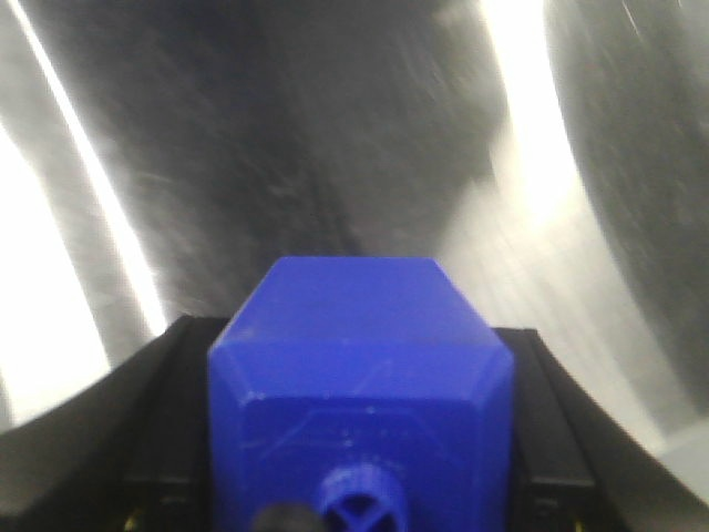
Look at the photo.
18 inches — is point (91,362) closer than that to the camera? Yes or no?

Yes.

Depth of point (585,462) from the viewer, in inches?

Somewhere near 2.9 inches.

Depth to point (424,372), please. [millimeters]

Close to 73 millimeters.

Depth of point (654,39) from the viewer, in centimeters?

Depth: 30.9 centimeters.

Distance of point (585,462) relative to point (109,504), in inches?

Around 2.4 inches.

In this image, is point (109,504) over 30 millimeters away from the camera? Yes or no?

Yes.

